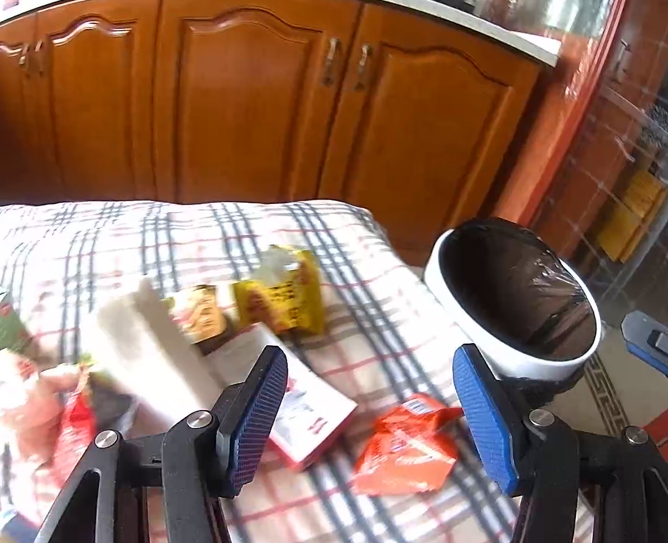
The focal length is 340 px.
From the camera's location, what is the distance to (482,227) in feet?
1.203

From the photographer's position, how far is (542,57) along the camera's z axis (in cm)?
57.4

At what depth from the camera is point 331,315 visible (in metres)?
0.262

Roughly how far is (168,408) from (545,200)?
83.0cm

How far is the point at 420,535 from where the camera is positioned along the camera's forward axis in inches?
5.82

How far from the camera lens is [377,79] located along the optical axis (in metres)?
0.677

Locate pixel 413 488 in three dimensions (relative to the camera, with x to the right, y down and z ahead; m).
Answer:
(0.040, 0.119, 0.159)

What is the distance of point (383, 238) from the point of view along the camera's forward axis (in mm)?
359

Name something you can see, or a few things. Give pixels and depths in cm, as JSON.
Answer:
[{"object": "yellow packet", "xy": [284, 297], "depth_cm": 22.4}, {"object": "blurred white box", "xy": [152, 349], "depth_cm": 15.3}, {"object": "small brown packet", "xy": [199, 313], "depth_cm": 19.5}, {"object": "checked tablecloth", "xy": [342, 539], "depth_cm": 14.5}, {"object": "white-rimmed trash bin", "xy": [523, 360], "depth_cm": 24.1}, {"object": "orange wrapper", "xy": [406, 445], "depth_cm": 16.9}]

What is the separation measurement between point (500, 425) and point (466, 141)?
83.6cm

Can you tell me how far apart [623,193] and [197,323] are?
1.262 meters

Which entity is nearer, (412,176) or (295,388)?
(295,388)

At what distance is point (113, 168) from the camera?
2.630 ft

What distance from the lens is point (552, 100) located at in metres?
0.668

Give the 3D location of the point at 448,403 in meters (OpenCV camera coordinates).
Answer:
(0.077, 0.092, 0.219)

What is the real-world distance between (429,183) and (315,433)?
0.797 meters

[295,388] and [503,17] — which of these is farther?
[503,17]

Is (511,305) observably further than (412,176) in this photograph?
No
